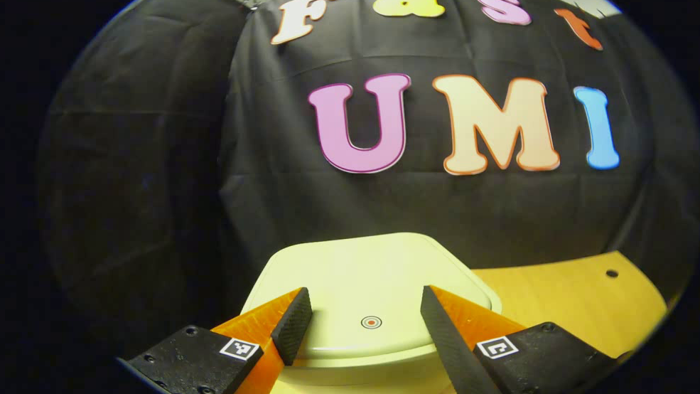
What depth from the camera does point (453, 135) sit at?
1.651 feet

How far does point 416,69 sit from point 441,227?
49.4 centimetres

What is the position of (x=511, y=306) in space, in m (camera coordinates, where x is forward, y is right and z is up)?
(0.383, 0.379, -0.303)

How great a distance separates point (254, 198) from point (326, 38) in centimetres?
64.0

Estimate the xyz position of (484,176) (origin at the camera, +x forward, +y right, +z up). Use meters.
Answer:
(0.503, 0.340, 0.058)

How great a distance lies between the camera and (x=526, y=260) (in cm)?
52.4

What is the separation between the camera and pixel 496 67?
418 millimetres

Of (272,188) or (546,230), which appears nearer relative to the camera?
(546,230)

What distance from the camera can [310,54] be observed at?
1.871 feet

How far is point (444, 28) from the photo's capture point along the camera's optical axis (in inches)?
17.19

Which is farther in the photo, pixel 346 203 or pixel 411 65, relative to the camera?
pixel 346 203

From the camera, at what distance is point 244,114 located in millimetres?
694

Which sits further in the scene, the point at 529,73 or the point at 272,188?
the point at 272,188

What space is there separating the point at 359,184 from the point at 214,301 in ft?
2.113

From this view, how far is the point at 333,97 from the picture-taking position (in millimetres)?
575

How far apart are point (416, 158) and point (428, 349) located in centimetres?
51.5

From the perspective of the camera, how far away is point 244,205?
72.7 cm
